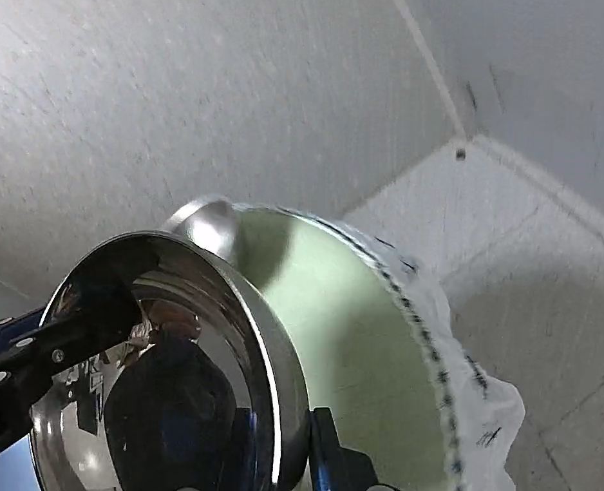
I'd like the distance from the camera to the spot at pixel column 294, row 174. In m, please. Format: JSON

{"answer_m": 1.503}

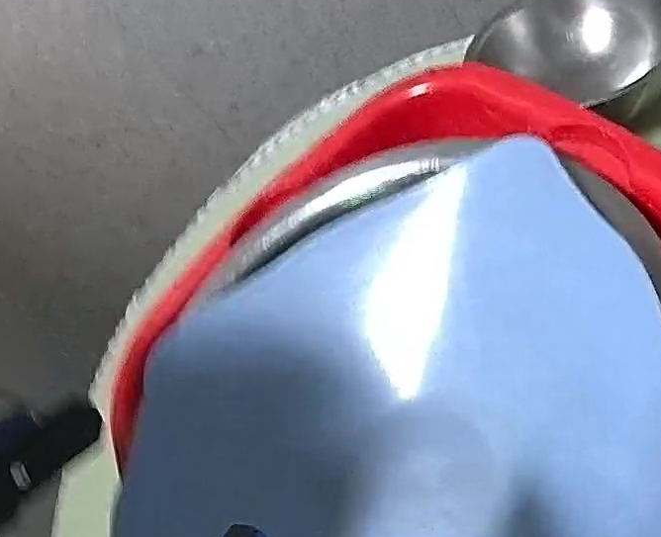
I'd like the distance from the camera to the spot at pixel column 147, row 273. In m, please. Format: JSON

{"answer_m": 1.497}

